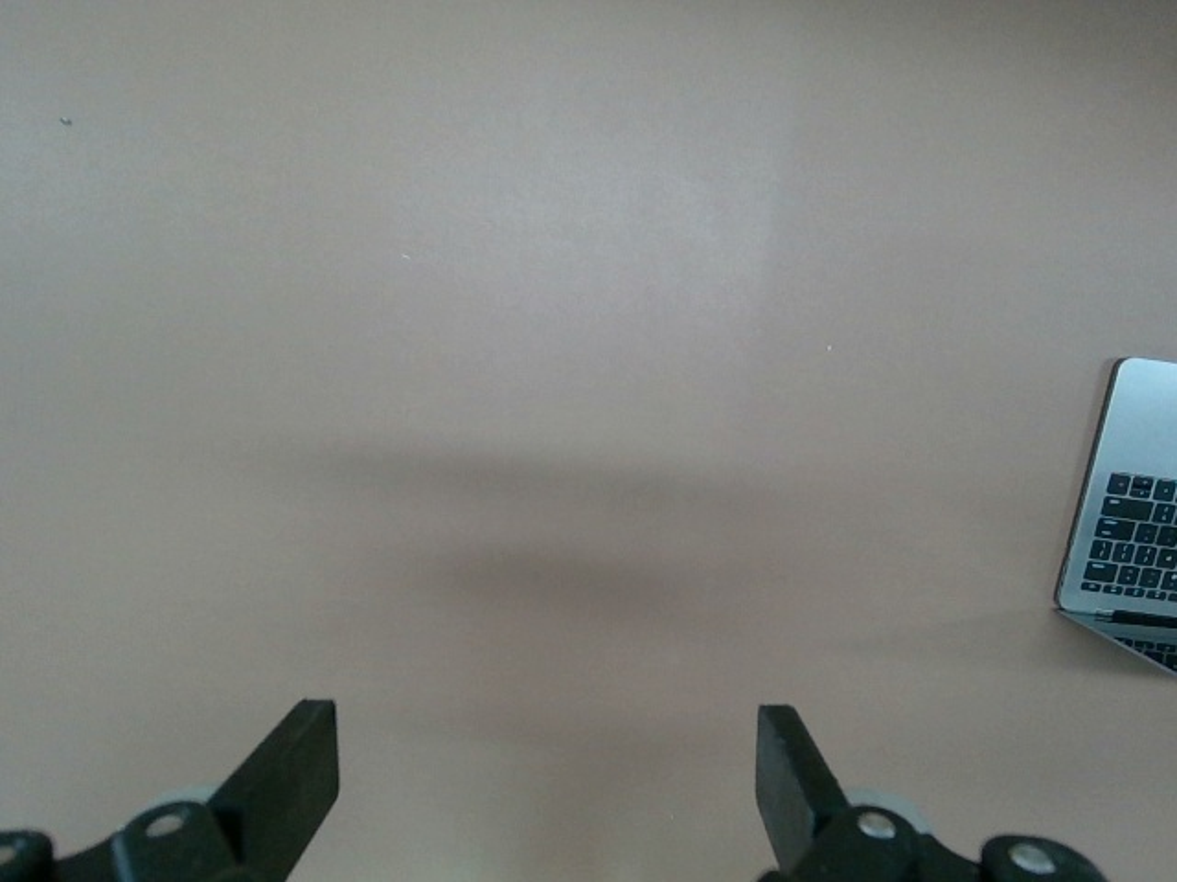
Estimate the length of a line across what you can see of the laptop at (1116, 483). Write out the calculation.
Actual size: about 21.5 cm
Opposite edges: (1116, 366), (1116, 640)
Size in the image = 640 - 366 = 274 px
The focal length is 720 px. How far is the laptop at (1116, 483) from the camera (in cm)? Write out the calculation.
Depth = focal length * actual size / size in the image = 720 * 21.5 / 274 = 56.5 cm
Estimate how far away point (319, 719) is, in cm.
14.1
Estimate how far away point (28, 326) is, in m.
0.536
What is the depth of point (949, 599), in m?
0.586
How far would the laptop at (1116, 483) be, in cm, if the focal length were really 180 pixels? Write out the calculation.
Depth = focal length * actual size / size in the image = 180 * 21.5 / 274 = 14.1 cm
